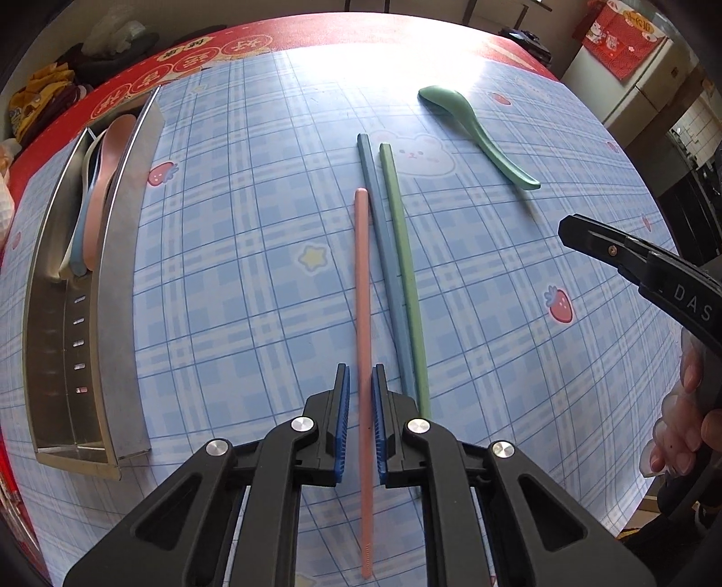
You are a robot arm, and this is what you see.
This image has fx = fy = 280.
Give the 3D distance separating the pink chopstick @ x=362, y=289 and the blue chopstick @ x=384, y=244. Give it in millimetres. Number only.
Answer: 28
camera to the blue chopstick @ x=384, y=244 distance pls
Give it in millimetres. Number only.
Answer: 146
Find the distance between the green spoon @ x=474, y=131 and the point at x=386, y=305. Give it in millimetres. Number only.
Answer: 170
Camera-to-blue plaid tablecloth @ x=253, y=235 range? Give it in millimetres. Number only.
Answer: 146
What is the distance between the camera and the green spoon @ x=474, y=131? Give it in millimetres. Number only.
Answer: 186
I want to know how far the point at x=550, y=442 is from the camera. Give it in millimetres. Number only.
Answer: 127
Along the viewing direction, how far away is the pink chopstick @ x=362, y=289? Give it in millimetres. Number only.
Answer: 140
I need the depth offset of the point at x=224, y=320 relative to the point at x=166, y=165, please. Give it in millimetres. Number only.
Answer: -26
